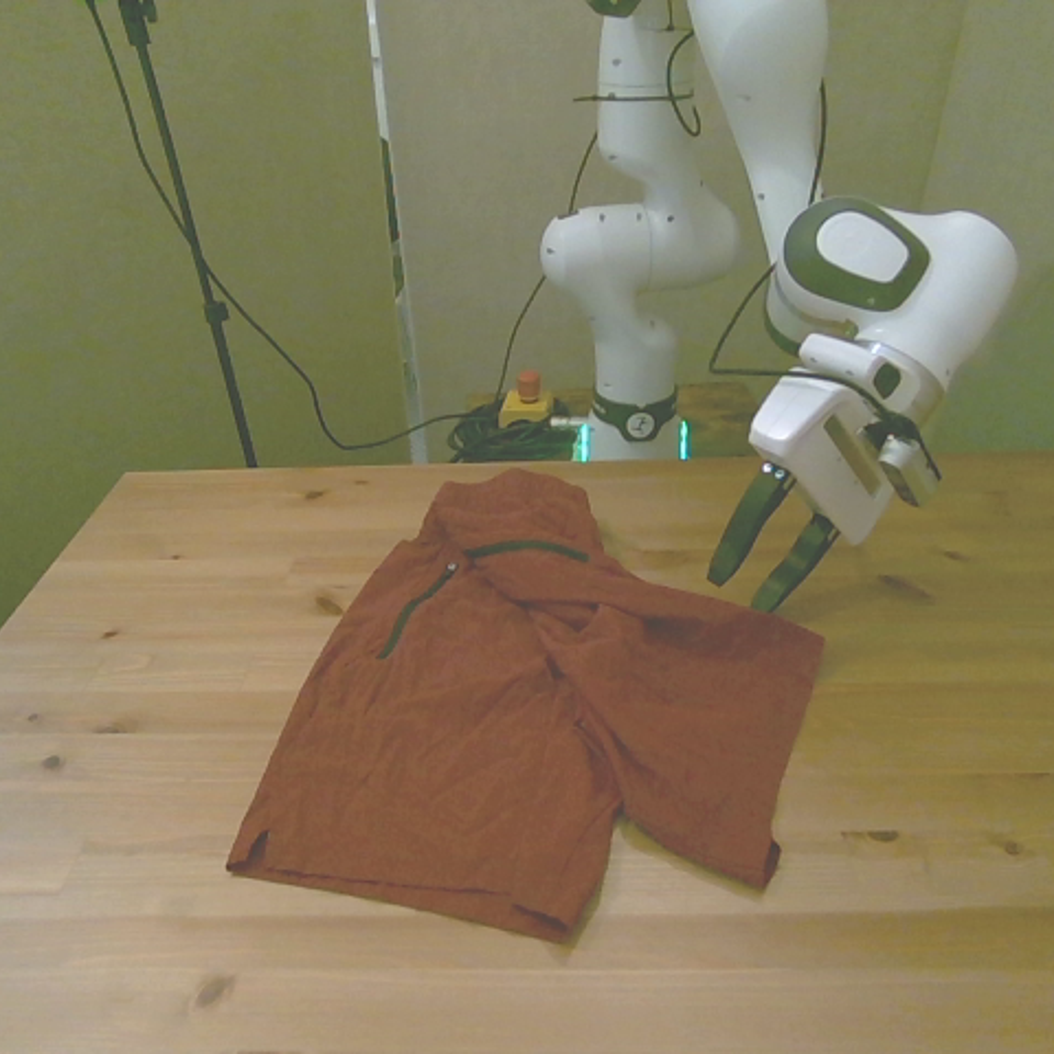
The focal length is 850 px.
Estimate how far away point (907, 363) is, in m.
0.642
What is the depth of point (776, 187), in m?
0.786
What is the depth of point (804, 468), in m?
0.636
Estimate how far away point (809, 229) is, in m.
0.662
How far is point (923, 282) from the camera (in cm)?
64.8
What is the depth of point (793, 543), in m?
0.725
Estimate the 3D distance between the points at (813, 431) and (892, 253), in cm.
15.3
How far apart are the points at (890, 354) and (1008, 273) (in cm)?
10.8
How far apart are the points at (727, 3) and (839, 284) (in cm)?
25.9
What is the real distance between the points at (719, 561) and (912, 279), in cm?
25.7
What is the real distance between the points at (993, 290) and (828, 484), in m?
0.187
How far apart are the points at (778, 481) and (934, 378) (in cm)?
14.4
